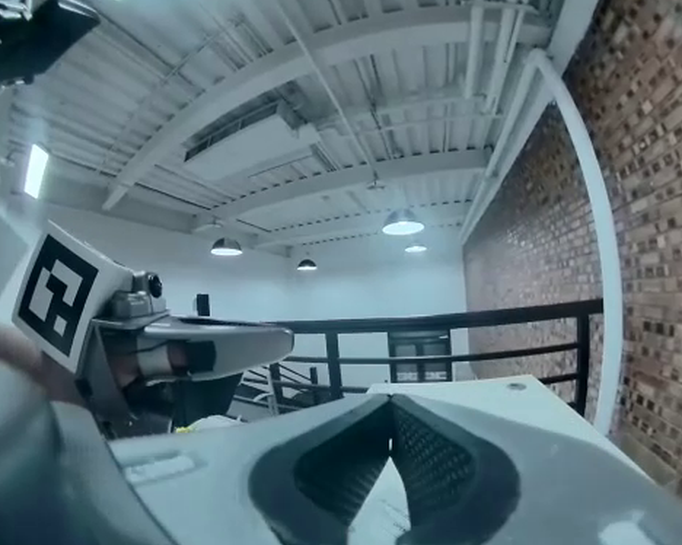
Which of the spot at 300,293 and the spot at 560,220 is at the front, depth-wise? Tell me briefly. The spot at 560,220, by the look of it.
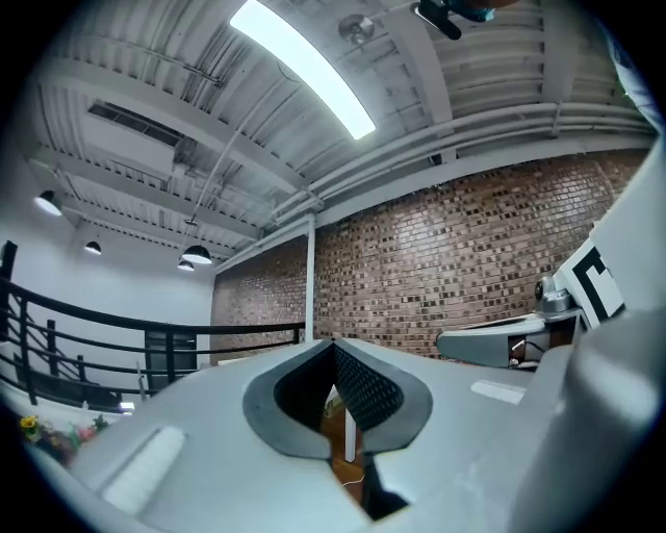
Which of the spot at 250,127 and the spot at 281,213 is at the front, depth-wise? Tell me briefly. The spot at 250,127, by the look of it.
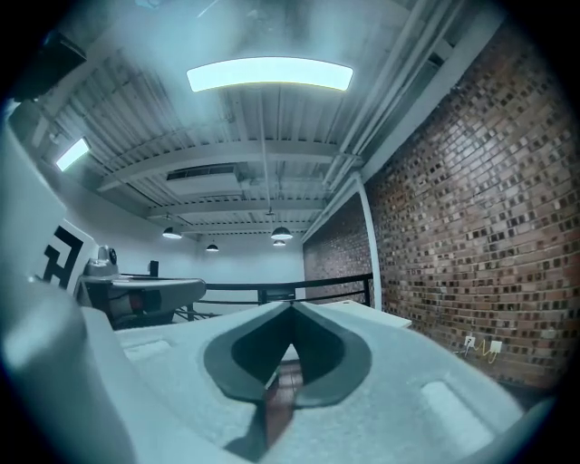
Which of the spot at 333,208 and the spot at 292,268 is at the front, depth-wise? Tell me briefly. The spot at 333,208, by the look of it.
